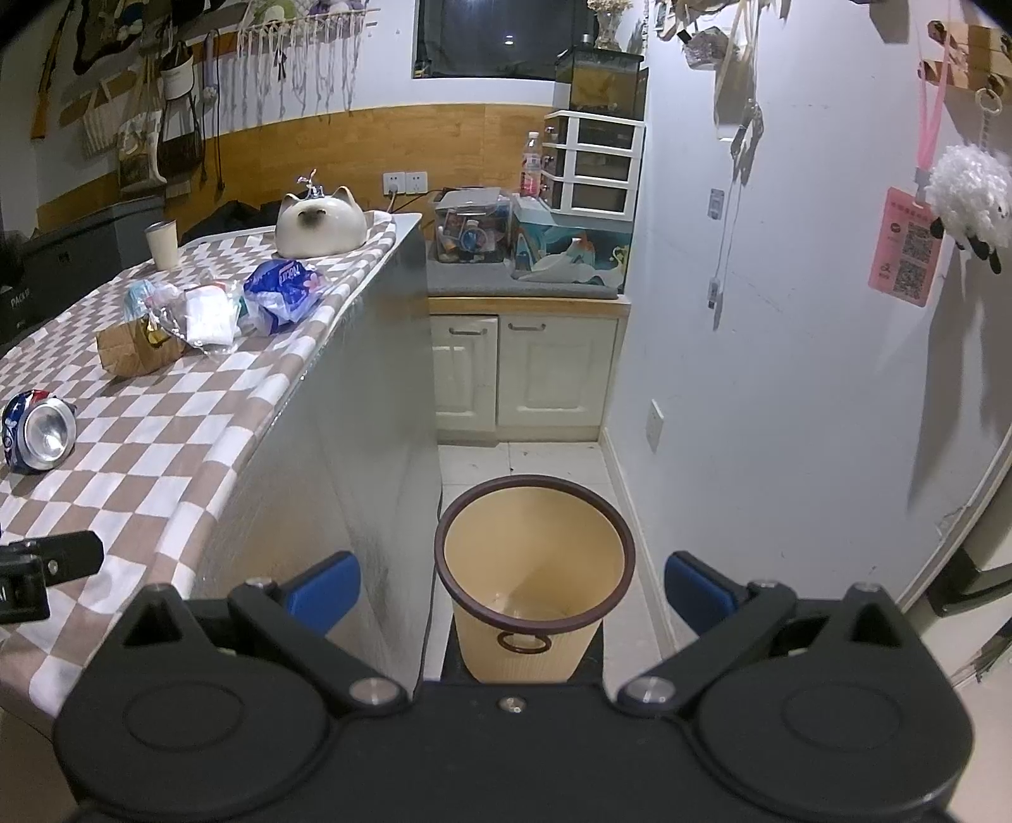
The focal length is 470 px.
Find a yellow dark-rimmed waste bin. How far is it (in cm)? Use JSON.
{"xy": [535, 564], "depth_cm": 74.5}
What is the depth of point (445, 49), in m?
1.30
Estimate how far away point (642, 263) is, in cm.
114.8
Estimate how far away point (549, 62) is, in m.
1.36
